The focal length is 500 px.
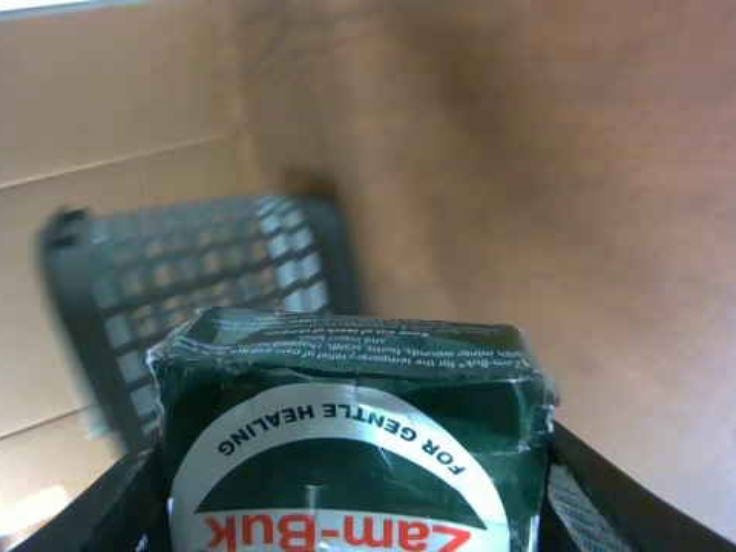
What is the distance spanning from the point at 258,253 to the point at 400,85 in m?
0.212

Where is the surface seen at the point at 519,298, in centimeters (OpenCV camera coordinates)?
(8.9, 1.3, 30.3)

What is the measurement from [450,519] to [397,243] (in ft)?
1.173

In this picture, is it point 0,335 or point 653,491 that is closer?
point 653,491

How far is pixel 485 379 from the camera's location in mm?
71

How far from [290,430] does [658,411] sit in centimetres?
22.4

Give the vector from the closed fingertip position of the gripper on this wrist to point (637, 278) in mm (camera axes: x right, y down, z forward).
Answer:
(125, -33, 131)

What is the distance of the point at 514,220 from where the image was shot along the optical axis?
286 millimetres

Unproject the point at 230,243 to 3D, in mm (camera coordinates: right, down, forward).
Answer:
(-131, -32, 467)

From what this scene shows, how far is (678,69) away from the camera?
0.183 meters

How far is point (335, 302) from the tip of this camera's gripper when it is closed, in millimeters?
425

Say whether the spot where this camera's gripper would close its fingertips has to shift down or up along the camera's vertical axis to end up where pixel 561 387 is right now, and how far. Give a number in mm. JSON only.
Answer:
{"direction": "down", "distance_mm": 29}

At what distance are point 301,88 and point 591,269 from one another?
0.373 meters

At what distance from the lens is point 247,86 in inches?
27.69

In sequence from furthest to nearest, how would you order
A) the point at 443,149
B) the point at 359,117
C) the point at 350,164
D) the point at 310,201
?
1. the point at 310,201
2. the point at 350,164
3. the point at 359,117
4. the point at 443,149

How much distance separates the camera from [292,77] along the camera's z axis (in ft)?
1.744

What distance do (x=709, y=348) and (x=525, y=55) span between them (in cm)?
15.0

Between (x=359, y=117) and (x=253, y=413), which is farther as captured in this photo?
(x=359, y=117)

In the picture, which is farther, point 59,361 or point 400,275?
point 59,361

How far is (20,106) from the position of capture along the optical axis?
719 mm

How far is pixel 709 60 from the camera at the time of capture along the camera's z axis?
0.173 meters

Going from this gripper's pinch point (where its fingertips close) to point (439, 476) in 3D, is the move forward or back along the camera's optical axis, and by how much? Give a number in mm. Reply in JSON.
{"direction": "back", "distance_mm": 23}

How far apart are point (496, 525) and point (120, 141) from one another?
2.808ft

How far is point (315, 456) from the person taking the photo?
7.2 cm

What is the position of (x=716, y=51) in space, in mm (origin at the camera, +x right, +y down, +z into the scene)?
(114, -74, 171)

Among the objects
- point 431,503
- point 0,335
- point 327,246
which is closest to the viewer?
point 431,503

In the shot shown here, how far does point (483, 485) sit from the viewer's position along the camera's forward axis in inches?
2.84
